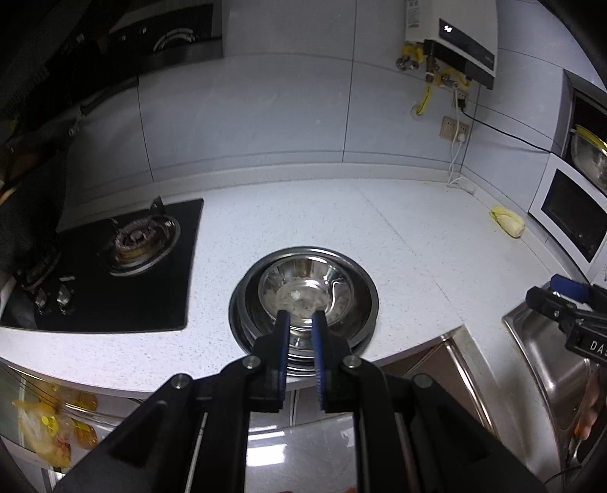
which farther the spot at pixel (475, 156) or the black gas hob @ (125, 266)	the spot at pixel (475, 156)
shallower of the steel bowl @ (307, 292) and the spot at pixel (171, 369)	the spot at pixel (171, 369)
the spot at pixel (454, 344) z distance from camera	321 millimetres
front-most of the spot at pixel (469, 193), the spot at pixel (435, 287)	the spot at pixel (435, 287)
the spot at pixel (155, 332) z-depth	279 millimetres
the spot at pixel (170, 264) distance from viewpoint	378 millimetres
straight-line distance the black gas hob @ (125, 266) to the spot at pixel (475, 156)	1164 millimetres
